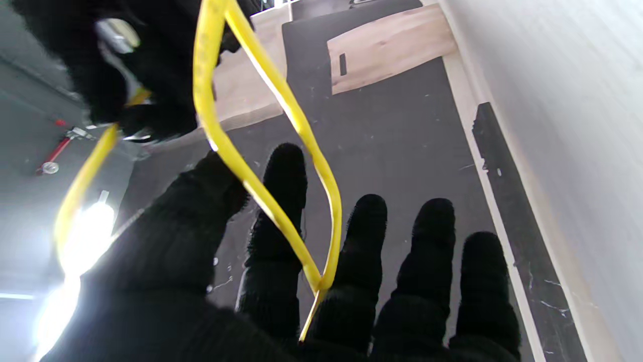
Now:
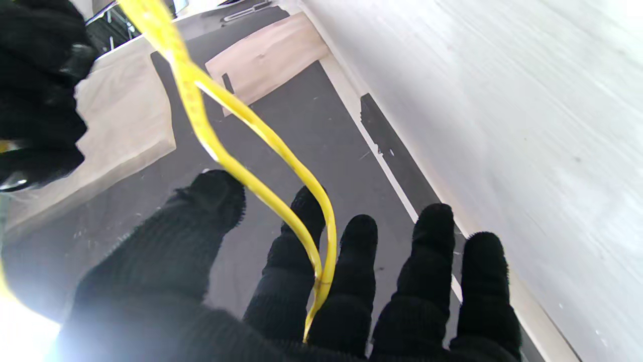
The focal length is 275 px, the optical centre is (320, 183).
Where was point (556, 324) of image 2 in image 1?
out of view
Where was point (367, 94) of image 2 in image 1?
[487, 103]
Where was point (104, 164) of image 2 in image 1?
[221, 112]
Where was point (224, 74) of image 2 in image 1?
[342, 54]
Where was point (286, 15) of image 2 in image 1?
[419, 5]
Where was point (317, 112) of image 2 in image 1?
[425, 110]
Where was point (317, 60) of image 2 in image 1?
[440, 56]
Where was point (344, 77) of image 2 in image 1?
[466, 79]
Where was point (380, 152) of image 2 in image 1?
[485, 168]
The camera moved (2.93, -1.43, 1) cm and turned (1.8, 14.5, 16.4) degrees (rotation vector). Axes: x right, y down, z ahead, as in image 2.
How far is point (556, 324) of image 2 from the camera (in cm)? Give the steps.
Match in image 1: out of view, so can't triangulate
Depth by eye ≈ 33.1 cm
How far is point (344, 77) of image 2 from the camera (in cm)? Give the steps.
Match in image 1: (466, 79)
Lens distortion: small
With the camera's turn undone = (466, 79) rotated by (-1.8, -14.5, -16.4) degrees = (356, 72)
Parallax in x = 356 − 344 = 12 px
Pixels from centre = 356 − 320 = 36 px
Depth = (focal length × move right − pixels from centre × move ahead) ÷ parallax = (275 × 2.93 − 36 × 1) ÷ 12 = (805.75 − 36) ÷ 12 = 769.75 ÷ 12 = 64.1 cm
